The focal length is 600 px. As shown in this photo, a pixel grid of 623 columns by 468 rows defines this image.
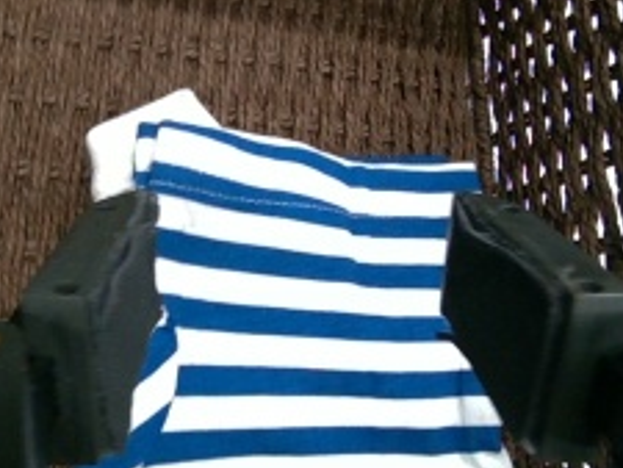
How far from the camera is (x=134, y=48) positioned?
0.215 meters

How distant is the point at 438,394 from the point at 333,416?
0.039 metres

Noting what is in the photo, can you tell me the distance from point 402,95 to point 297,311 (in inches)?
4.40

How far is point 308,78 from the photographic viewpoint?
238 millimetres

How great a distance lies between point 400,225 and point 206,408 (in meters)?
0.094

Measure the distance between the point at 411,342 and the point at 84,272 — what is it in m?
0.143

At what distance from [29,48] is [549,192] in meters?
0.191

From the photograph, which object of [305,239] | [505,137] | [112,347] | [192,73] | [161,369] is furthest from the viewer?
[505,137]

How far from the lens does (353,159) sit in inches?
8.70

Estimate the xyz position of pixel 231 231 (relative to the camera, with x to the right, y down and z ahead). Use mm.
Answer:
(-24, -1, 178)

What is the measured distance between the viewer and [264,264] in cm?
18.3

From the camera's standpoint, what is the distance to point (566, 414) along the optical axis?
8.0 centimetres

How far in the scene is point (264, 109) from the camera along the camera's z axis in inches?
9.01

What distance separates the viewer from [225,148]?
0.587 ft

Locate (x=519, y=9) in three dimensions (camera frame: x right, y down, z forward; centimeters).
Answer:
(8.2, -8.9, 24.7)

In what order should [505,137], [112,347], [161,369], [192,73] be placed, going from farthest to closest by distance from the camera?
1. [505,137]
2. [192,73]
3. [161,369]
4. [112,347]

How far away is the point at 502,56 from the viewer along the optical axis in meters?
0.254

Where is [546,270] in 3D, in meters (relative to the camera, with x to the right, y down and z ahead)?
(0.031, 0.005, 0.082)

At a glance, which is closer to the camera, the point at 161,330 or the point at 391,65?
the point at 161,330

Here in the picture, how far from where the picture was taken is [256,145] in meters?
0.187

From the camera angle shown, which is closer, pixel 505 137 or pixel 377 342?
pixel 377 342

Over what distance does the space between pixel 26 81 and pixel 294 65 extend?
0.100 meters

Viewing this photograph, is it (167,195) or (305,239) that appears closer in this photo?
(167,195)
